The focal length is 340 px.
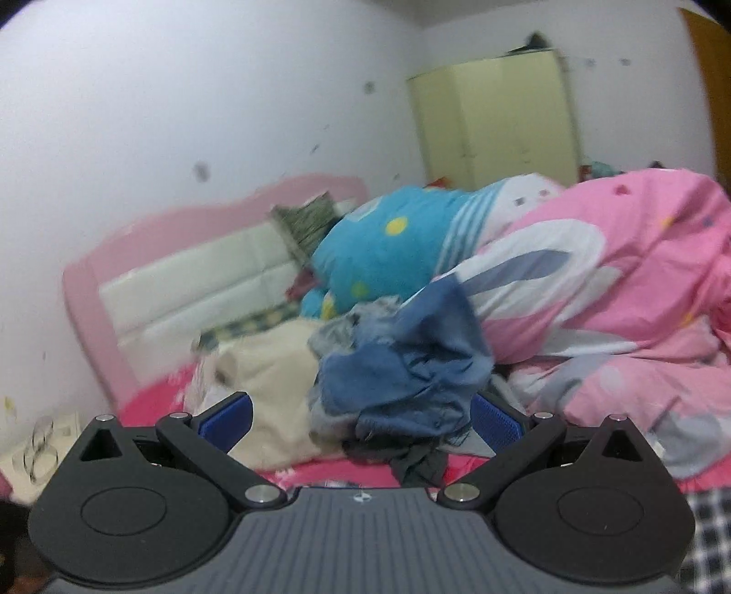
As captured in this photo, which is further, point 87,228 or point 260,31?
point 260,31

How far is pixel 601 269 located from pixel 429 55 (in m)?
2.319

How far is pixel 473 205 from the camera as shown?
710mm

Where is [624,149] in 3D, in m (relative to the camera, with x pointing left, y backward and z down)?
(-1.739, -1.542, -1.086)

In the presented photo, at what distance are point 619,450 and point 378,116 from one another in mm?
2102

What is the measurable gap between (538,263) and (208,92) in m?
1.363

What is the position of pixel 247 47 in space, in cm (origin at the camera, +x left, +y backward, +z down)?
(53.1, -113.4, -122.1)

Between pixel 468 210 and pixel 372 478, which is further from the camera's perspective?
pixel 468 210

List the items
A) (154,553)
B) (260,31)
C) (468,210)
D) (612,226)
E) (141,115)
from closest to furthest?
(154,553) → (612,226) → (468,210) → (141,115) → (260,31)

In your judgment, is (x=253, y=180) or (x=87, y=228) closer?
(x=87, y=228)

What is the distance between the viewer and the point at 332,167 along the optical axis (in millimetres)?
1588

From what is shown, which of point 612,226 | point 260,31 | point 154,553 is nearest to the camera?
point 154,553

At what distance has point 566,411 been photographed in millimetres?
457

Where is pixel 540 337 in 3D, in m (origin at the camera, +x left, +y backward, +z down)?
(-0.345, -0.590, 0.050)

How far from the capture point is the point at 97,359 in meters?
0.896

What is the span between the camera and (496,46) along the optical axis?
5.295 ft

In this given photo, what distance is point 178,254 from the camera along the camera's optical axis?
1.090 metres

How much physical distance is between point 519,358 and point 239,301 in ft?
3.426

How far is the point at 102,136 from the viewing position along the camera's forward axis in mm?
813

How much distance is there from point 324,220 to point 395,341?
0.952 meters

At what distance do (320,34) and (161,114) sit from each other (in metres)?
1.036

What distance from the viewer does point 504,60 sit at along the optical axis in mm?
1536

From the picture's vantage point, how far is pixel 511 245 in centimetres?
58.5
